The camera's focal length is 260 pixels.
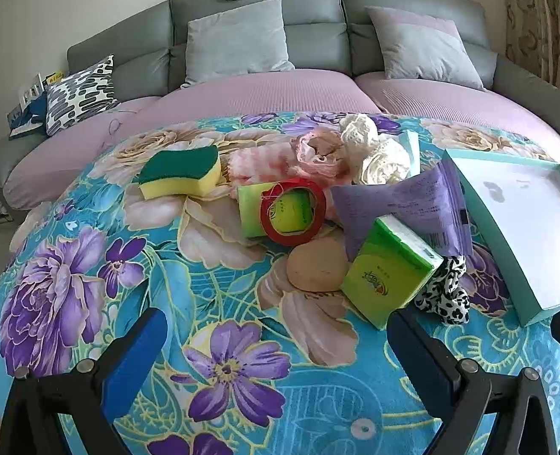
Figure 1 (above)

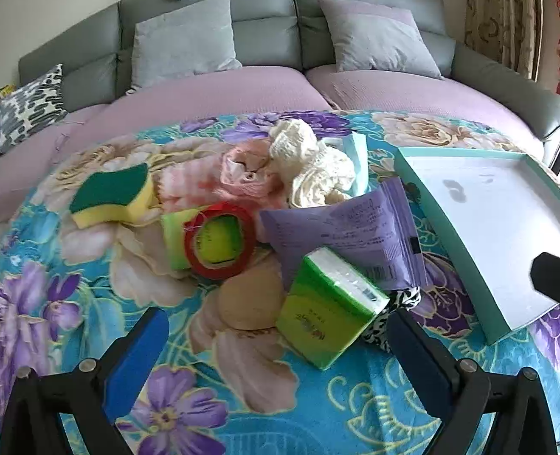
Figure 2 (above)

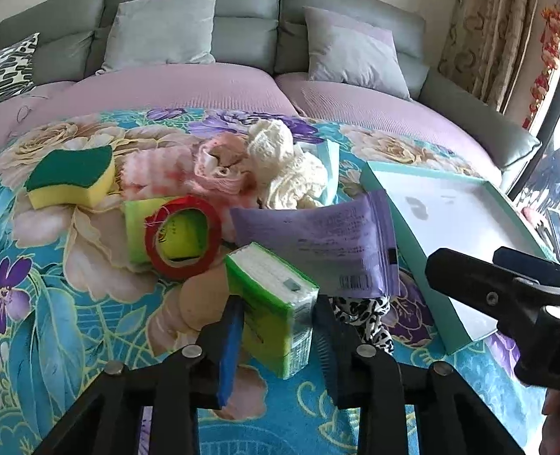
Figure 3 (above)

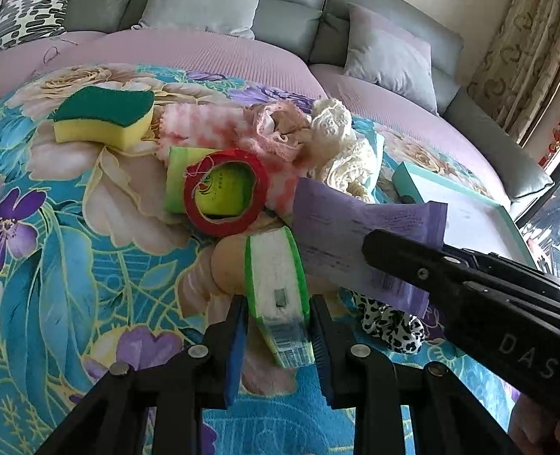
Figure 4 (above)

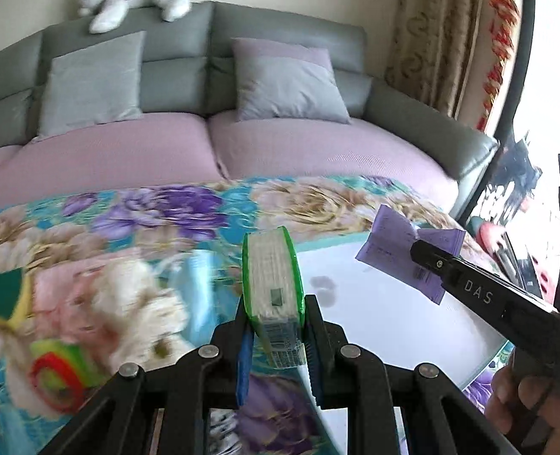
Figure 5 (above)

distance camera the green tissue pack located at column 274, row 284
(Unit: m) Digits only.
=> 0.100
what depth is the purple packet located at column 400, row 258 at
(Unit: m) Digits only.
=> 0.220
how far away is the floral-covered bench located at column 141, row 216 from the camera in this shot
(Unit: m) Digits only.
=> 0.348
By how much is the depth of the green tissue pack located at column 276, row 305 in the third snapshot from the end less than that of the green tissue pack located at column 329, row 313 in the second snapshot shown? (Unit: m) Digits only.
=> 0.023
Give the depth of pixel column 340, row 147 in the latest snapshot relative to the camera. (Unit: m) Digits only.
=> 0.665
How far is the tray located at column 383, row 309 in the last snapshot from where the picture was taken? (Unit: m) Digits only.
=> 0.277
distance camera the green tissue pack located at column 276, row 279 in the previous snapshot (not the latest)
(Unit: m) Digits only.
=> 0.101
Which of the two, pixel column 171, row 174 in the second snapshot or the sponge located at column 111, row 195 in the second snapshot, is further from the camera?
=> pixel column 171, row 174 in the second snapshot
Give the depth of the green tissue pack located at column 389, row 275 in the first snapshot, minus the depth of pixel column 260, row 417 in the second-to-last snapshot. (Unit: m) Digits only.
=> 0.039
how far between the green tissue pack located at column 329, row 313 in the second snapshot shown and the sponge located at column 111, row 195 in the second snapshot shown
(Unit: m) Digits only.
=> 0.247
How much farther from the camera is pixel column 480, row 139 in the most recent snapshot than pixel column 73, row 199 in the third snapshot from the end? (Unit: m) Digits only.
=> 0.536
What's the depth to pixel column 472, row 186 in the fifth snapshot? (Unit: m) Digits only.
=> 0.836
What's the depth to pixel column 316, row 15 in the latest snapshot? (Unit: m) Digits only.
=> 1.043
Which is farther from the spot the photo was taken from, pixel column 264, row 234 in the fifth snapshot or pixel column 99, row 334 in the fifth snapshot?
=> pixel column 99, row 334 in the fifth snapshot
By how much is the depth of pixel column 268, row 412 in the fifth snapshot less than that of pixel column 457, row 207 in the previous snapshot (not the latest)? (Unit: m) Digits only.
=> 0.151
